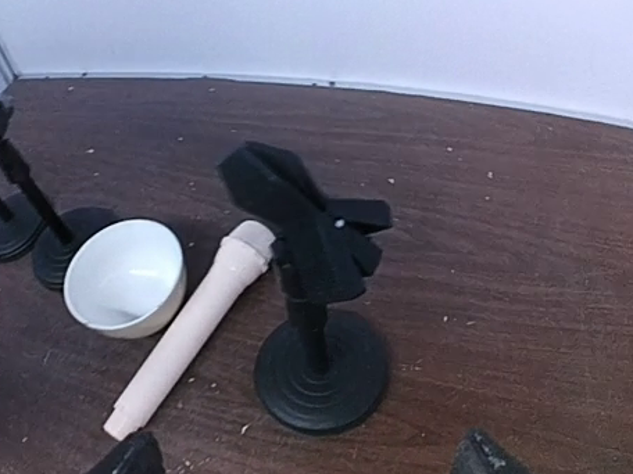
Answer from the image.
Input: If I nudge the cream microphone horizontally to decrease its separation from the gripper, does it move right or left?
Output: Right
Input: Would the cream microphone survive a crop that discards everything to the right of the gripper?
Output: Yes
